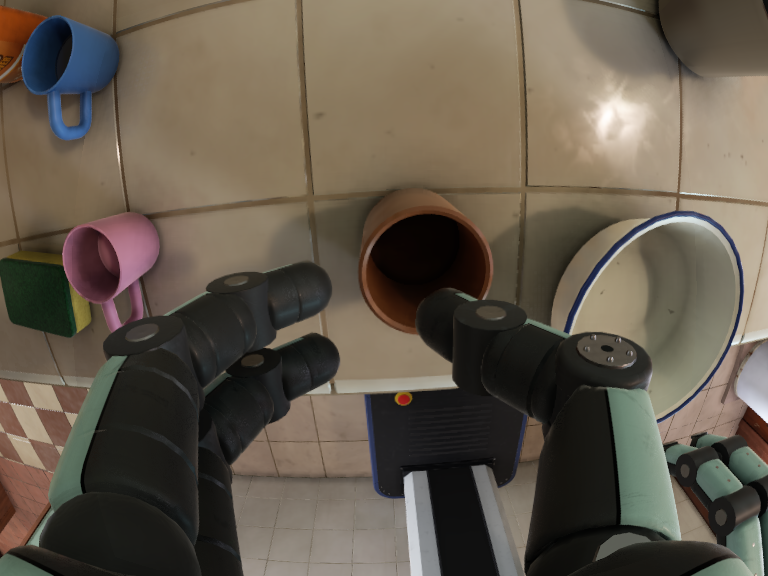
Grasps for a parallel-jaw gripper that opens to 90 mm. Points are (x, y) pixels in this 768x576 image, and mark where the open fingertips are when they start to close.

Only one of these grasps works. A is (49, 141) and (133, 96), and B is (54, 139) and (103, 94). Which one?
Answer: B

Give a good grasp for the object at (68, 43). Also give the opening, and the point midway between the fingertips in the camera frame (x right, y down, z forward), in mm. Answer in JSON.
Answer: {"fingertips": [[40, 105], [121, 46]], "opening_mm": 88, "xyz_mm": [-219, -151, 196]}

